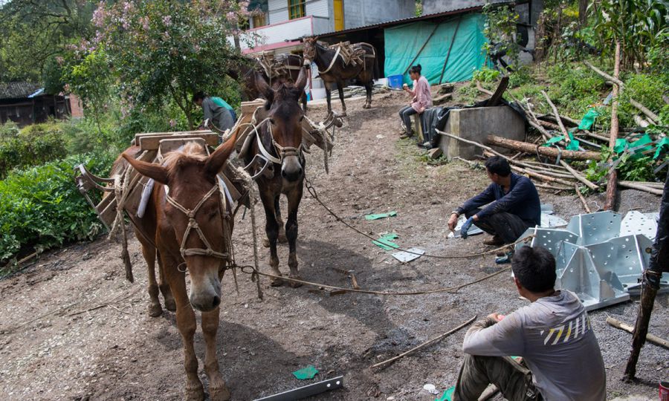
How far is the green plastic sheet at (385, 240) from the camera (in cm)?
687.9
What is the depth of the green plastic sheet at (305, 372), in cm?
399.0
